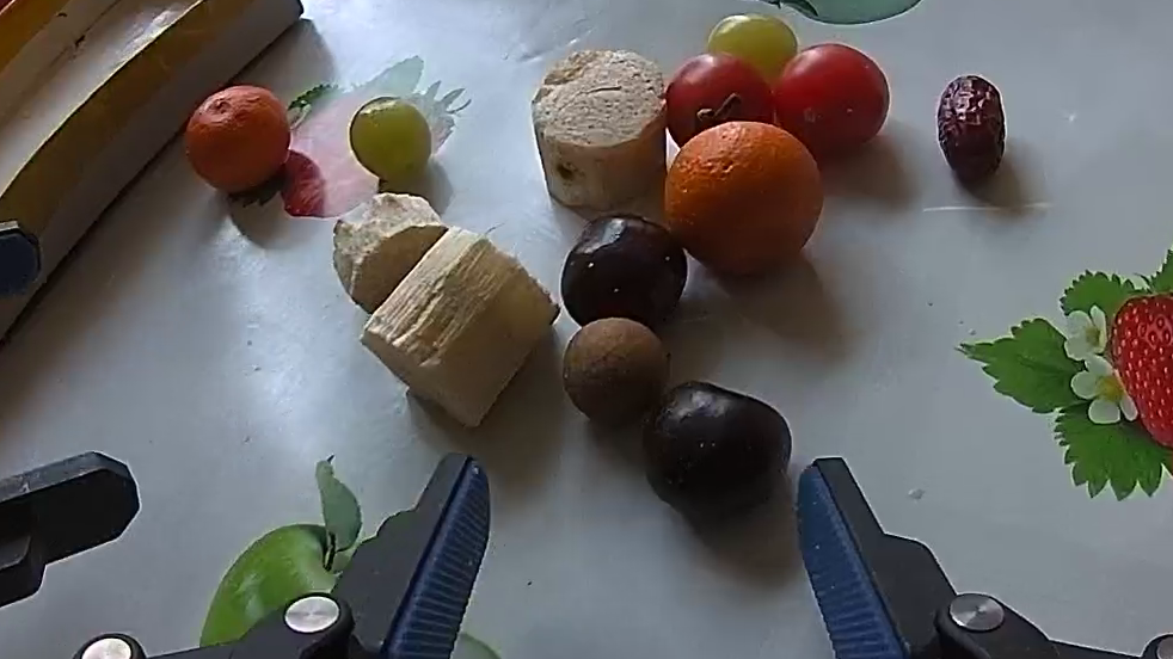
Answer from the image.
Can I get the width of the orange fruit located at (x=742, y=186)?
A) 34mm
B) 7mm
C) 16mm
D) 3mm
A) 34mm

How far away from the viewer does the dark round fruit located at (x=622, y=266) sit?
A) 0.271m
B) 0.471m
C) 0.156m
C) 0.156m

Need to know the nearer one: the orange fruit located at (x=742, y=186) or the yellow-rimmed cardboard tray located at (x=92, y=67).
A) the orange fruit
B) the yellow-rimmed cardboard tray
A) the orange fruit

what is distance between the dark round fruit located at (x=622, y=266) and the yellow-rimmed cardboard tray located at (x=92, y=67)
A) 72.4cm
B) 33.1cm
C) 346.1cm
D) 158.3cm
B) 33.1cm

